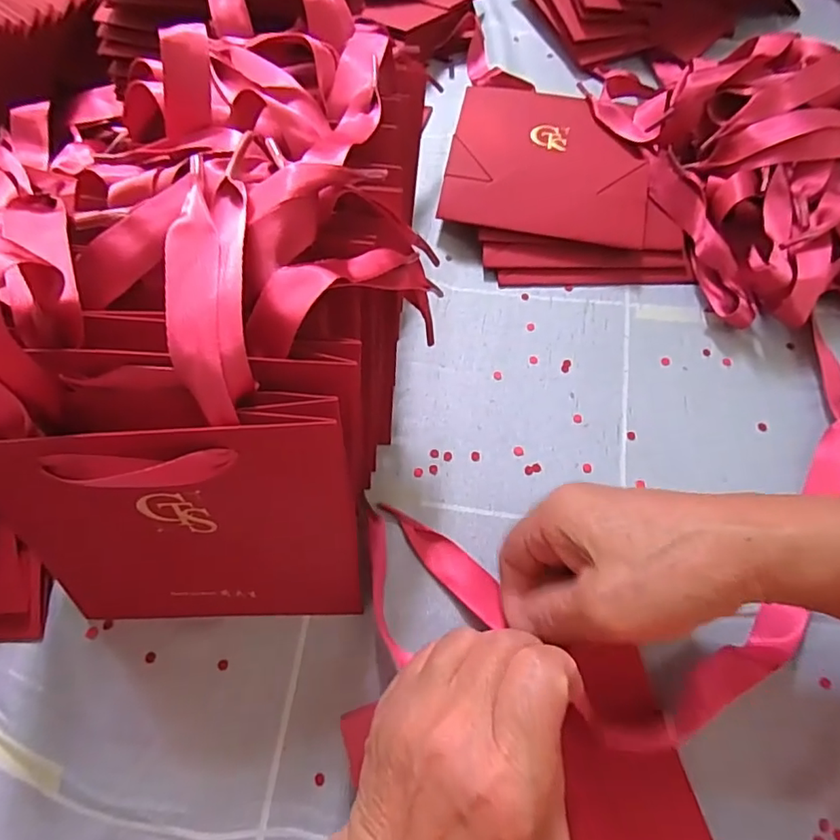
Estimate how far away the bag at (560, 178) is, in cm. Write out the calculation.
Edges: (439, 198), (683, 237)
Actual size ~ 17.9 cm
Size in pixels = sqrt((683 - 439)**2 + (237 - 198)**2) = 247 px
Focal length ~ 540 px
Distance from the camera = focal length * actual size / size in pixels = 540 * 17.9 / 247 = 39.1 cm
